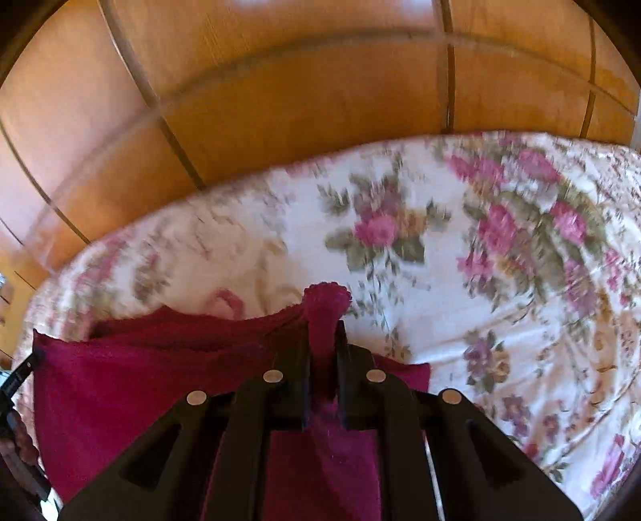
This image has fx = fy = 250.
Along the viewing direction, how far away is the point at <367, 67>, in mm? Maybe 206 millimeters.
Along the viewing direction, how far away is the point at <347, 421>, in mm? Maybe 62 millimeters.
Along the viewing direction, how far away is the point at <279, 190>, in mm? Maybe 225 millimeters.
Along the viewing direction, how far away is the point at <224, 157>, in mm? Maybe 296 millimeters.
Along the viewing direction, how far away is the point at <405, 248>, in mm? Maybe 164 millimeters.
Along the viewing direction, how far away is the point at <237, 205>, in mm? Maybe 230 millimeters.
